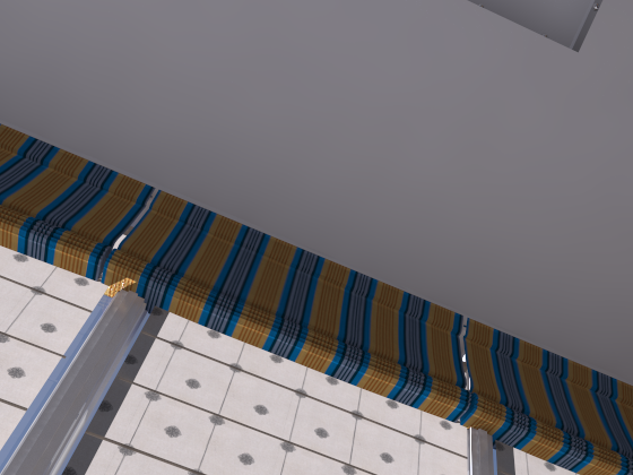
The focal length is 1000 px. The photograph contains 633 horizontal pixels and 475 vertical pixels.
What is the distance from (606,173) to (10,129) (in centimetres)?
270

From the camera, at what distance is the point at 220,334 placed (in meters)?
3.99

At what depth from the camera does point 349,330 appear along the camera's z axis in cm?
418

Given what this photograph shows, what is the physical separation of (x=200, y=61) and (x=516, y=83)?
1.42 m

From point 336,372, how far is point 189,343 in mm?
591

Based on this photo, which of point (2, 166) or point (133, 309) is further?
point (2, 166)

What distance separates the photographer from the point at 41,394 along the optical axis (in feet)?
21.3

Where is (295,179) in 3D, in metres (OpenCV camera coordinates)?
(-0.09, -0.27, 4.67)

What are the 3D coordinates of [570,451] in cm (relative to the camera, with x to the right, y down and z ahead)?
(103, 87, 397)

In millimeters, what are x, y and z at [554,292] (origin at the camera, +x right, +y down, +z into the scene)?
(1143, 261, 4740)

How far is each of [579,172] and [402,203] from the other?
836 mm

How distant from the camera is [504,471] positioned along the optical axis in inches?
154

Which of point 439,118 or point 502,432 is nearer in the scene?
point 502,432

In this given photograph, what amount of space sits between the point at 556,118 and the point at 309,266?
4.34 ft

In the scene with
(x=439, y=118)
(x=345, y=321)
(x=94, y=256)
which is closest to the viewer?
(x=94, y=256)

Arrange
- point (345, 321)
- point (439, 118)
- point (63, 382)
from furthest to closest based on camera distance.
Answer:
point (439, 118), point (345, 321), point (63, 382)

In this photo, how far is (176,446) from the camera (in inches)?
131

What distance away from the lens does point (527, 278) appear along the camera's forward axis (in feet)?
15.5

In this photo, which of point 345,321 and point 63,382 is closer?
point 63,382

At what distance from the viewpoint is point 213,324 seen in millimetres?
3963

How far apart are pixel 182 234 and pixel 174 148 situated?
0.45 m

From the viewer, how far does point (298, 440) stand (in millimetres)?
3594

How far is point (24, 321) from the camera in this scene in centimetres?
361
